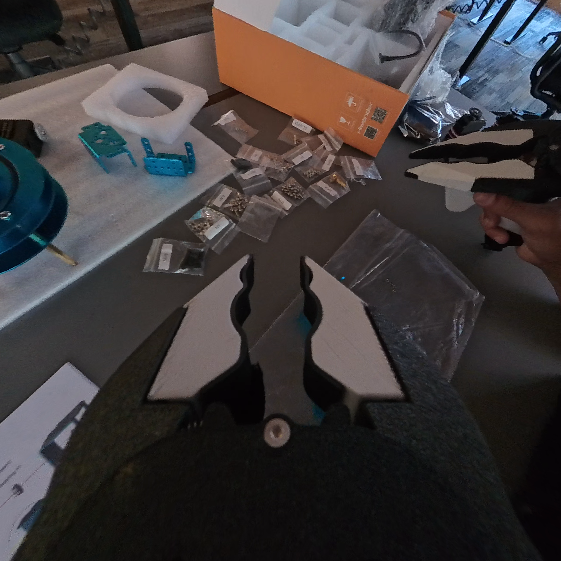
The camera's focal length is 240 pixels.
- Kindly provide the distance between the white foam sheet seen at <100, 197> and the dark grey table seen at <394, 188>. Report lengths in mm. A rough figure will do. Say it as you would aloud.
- three hundred eighty-three millimetres
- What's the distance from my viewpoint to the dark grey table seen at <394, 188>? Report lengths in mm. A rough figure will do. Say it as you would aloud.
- three hundred forty-five millimetres
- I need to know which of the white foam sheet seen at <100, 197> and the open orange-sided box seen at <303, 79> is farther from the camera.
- the open orange-sided box
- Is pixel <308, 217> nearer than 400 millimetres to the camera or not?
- yes
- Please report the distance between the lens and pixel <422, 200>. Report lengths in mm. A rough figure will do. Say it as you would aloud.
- three hundred forty-three millimetres
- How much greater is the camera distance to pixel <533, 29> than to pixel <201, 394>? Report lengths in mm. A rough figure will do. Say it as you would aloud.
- two thousand seven hundred sixty-three millimetres
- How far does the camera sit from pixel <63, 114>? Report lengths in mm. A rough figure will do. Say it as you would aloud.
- three hundred eight millimetres
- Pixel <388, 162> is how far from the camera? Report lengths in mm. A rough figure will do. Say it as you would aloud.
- three hundred sixty-seven millimetres
